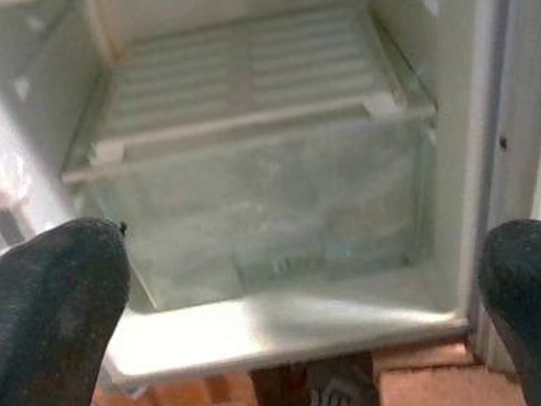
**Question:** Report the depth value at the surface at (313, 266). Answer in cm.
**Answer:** 69.1 centimetres

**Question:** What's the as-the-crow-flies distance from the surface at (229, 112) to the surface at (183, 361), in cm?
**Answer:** 29.5 centimetres

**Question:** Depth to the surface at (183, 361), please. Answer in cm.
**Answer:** 65.1 centimetres

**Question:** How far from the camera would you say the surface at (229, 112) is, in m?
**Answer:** 0.560 metres

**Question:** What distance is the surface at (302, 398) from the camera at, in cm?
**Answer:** 85.1 centimetres

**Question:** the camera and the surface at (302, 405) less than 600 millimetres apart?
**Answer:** No

